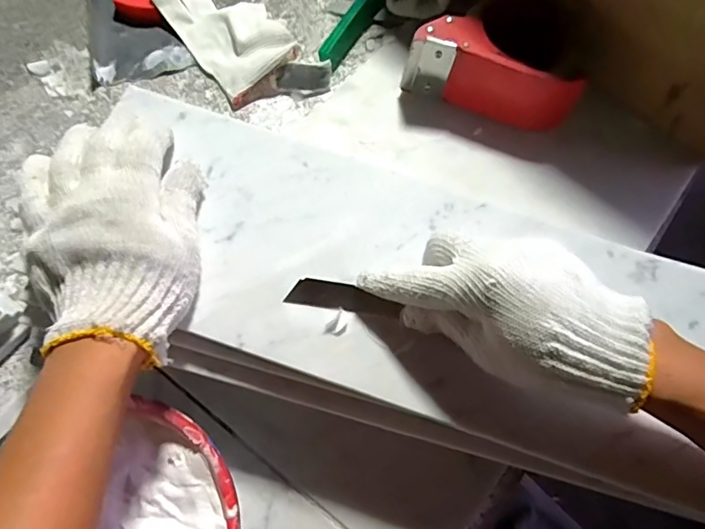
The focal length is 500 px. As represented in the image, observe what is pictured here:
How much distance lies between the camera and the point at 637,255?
1.087 ft

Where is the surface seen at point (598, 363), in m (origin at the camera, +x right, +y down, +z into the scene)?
(0.118, 0.047, 0.233)

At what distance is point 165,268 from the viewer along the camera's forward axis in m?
0.277

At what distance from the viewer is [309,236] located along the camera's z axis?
1.069 ft

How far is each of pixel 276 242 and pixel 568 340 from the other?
7.24 inches

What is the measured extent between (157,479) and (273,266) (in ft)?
0.489

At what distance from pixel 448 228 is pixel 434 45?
18.6cm

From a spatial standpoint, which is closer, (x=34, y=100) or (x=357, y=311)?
(x=357, y=311)

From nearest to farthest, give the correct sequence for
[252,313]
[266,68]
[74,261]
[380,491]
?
1. [74,261]
2. [252,313]
3. [380,491]
4. [266,68]

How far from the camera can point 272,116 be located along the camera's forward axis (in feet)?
1.552

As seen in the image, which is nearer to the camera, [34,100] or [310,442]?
[310,442]

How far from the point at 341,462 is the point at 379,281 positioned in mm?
144

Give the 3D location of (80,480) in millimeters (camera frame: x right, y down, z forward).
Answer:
(-111, 88, 200)

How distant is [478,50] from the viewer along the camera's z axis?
42.6 centimetres

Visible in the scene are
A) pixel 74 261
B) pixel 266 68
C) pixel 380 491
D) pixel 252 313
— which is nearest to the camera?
pixel 74 261

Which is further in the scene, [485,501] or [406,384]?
[485,501]

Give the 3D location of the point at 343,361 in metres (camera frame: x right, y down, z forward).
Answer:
(-0.005, 0.058, 0.294)

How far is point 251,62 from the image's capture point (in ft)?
1.540

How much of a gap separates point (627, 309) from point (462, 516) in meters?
0.192

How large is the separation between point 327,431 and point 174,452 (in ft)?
0.346

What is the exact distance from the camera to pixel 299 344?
0.298m

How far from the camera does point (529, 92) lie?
43.7 cm

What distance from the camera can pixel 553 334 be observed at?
23.8 centimetres
